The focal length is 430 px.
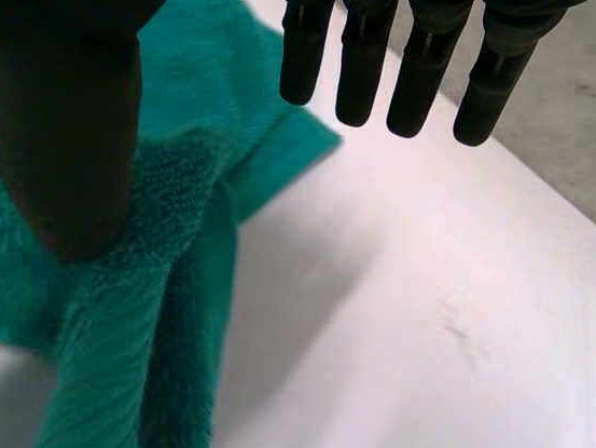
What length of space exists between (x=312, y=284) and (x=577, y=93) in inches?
18.37

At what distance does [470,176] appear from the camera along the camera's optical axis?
445 millimetres

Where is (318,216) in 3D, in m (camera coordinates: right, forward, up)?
(0.013, 0.277, 0.005)

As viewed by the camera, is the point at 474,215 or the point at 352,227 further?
the point at 474,215

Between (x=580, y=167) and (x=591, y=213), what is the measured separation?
0.065 metres

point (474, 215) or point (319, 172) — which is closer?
point (319, 172)

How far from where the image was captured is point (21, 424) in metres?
0.137

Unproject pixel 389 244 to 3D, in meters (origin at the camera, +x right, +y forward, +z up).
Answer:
(0.064, 0.297, -0.014)

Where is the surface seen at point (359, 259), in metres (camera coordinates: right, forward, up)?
(0.039, 0.271, -0.023)

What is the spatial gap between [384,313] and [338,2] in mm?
501

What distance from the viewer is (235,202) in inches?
9.66

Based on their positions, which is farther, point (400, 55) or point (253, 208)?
point (400, 55)

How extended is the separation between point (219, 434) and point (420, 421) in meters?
0.108

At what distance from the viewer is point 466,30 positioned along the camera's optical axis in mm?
536

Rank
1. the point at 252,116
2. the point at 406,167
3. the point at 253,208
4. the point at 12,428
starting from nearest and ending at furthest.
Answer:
the point at 12,428
the point at 253,208
the point at 252,116
the point at 406,167

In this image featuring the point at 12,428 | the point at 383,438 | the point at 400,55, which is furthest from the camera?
the point at 400,55

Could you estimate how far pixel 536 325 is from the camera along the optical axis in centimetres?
32.5

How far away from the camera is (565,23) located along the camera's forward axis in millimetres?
486

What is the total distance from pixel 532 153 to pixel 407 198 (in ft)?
1.041

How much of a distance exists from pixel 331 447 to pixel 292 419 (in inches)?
0.83

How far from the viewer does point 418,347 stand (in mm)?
247

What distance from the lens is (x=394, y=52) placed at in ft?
1.918

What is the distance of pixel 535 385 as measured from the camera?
27.8cm
